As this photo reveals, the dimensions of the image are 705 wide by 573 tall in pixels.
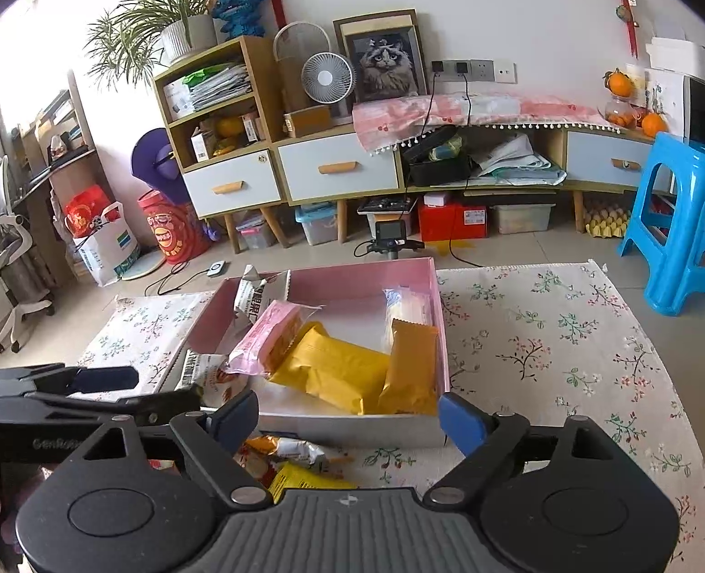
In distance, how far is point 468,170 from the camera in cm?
97.3

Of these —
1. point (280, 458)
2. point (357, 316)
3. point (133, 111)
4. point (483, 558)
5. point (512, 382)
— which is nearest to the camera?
point (483, 558)

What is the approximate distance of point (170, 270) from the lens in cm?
138.5

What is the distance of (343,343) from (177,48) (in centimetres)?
124.5

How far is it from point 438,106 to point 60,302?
2199 millimetres

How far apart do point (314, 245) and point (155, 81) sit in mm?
897

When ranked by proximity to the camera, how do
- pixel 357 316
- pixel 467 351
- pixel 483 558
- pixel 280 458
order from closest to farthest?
1. pixel 483 558
2. pixel 280 458
3. pixel 467 351
4. pixel 357 316

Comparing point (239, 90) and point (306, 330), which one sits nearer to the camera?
point (306, 330)

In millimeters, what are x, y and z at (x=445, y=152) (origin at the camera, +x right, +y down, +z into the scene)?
(273, -401, 926)

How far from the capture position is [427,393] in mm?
215

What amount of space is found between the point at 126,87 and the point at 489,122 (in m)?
1.57

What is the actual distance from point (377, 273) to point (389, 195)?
807 mm

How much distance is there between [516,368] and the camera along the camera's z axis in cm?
27.4

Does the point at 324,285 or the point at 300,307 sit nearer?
the point at 300,307

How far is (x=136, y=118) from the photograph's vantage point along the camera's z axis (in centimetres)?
124.3

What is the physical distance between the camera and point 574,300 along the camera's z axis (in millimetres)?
328

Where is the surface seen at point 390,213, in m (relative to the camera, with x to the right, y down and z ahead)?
(0.126, -0.245, 1.111)

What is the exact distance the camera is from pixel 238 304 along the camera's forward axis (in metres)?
0.35

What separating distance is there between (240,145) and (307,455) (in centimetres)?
121.5

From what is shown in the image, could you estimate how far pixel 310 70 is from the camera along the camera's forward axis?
969mm

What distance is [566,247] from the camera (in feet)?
3.19

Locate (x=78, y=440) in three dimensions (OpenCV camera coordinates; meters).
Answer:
(-0.117, 0.062, 0.098)

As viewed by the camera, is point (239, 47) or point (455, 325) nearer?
point (455, 325)
